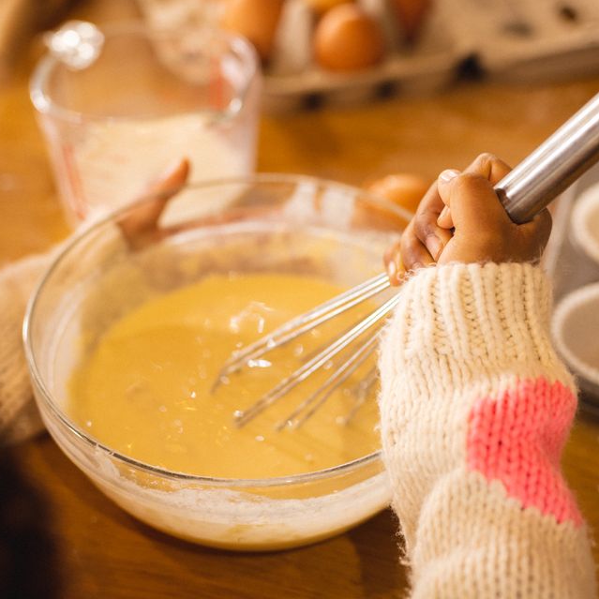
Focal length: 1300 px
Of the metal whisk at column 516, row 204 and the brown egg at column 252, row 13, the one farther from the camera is the brown egg.
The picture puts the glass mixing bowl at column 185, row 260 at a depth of 26.6 in.
